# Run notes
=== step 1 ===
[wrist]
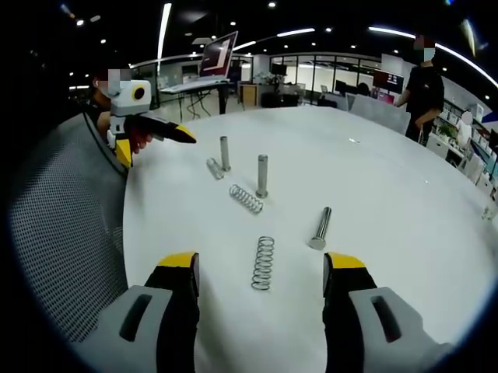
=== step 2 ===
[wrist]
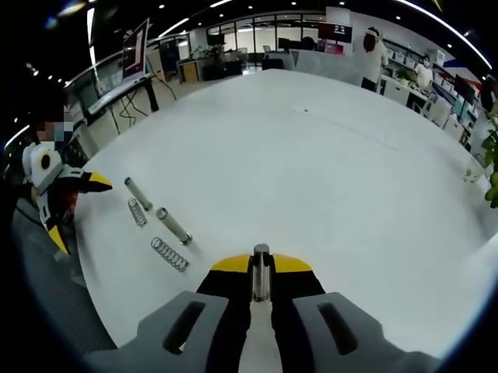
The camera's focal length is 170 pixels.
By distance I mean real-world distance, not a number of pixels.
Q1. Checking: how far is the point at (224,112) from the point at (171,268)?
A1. about 38.7cm

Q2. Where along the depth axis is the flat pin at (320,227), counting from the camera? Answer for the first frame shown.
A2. about 16.7cm

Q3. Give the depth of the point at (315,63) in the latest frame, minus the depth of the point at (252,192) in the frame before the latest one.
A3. 59.2cm

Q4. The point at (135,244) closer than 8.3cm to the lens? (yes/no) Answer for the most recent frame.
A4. no

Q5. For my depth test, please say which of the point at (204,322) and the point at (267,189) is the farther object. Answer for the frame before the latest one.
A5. the point at (267,189)

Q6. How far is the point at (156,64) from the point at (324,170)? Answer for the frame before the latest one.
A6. about 685.6cm

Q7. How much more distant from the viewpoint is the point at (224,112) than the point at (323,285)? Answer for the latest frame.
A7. about 28.0cm

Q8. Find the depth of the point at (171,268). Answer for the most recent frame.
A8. about 14.8cm

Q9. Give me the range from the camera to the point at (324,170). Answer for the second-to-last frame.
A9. about 28.9cm

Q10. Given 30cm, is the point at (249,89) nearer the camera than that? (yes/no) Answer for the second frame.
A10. no

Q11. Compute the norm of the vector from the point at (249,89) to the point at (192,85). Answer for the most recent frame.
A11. about 411.0cm

